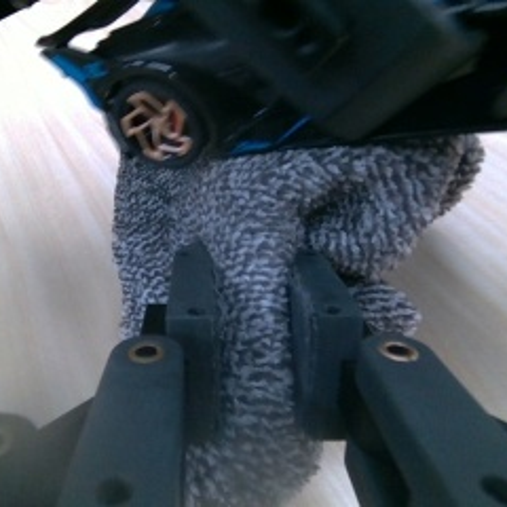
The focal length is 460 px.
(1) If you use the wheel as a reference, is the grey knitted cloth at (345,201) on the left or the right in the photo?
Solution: Right.
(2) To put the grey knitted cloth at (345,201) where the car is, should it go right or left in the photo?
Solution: Left.
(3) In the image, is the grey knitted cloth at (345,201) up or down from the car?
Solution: Down.
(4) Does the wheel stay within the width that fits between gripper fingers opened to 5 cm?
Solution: Yes.
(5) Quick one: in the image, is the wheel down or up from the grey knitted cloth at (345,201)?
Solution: Up.
